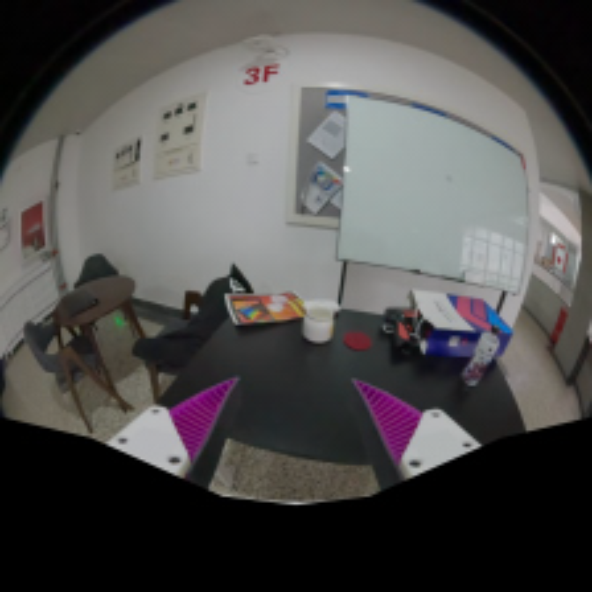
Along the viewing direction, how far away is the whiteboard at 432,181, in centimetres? 87.4 cm
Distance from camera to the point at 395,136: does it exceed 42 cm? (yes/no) Yes
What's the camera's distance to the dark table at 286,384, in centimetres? 52.6 cm
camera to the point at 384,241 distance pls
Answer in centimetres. 102.5 cm
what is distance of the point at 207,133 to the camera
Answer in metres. 1.340 m
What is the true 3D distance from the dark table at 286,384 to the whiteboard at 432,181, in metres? 1.083 m
